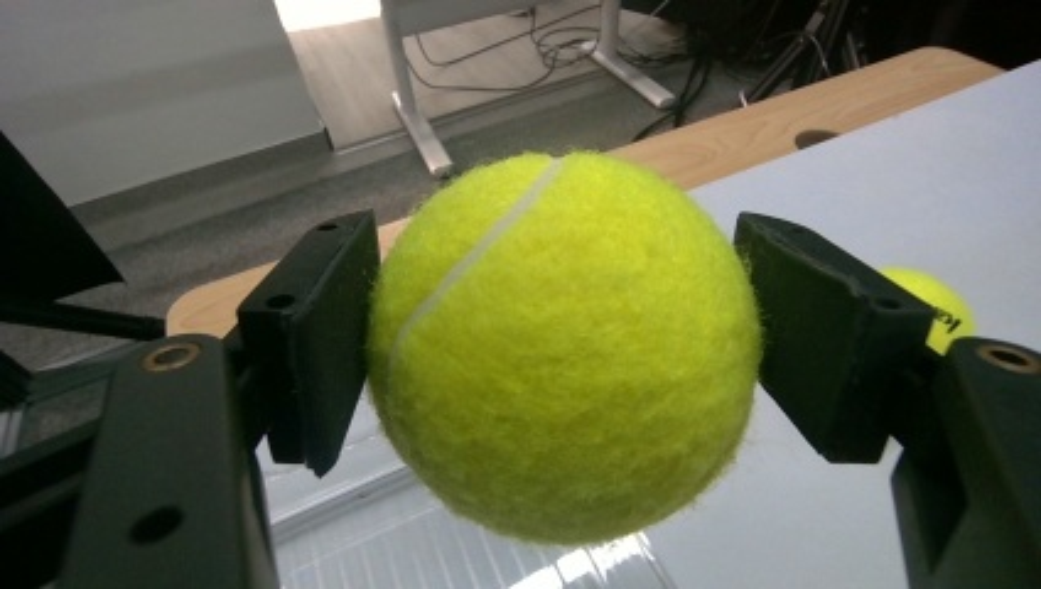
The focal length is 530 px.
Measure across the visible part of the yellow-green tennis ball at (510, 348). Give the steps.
True size ≈ 6.7 cm
Endpoints: (371, 348), (759, 348)
Size in pixels = 759 − 371 = 388 px
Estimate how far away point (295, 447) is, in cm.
8.2
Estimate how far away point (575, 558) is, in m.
0.232
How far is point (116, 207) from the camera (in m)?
1.547
